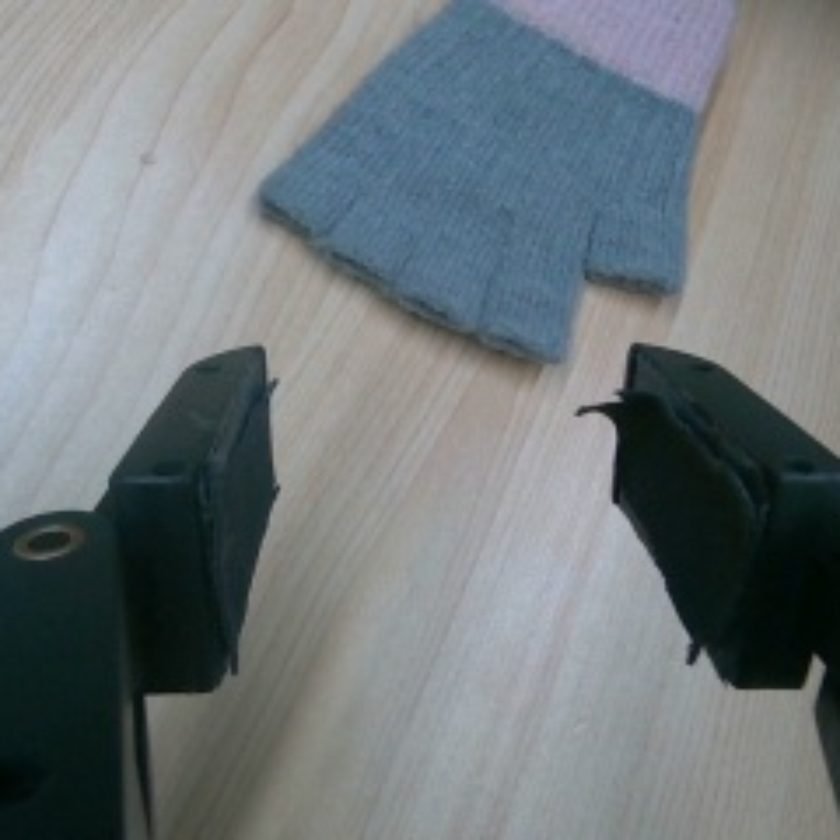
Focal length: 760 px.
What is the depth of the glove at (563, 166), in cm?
23.6
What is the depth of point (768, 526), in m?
0.076
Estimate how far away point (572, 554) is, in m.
0.188
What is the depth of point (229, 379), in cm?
9.9
